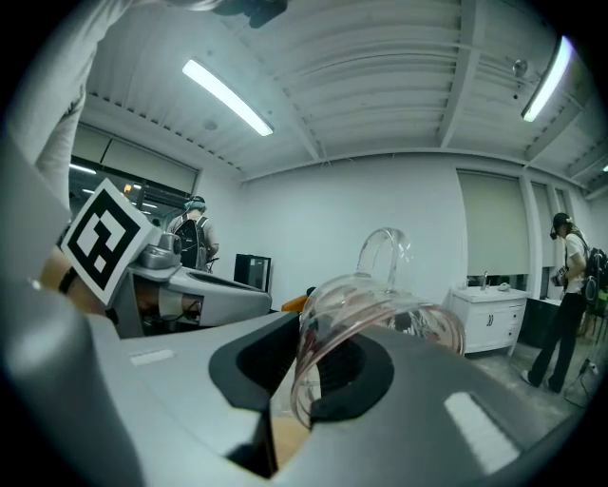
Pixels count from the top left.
- How far away from the viewer does the surface at (278, 204) sit, in m?
- 2.55m.
- Does the surface at (343, 243) or the surface at (272, 264) sit farther from the camera?
- The surface at (272, 264).
- Report the depth value at the surface at (398, 224). In m, please.
- 1.64m.
- Length of the straight line joining the surface at (278, 204) and the surface at (272, 264), in m?
- 1.10m.
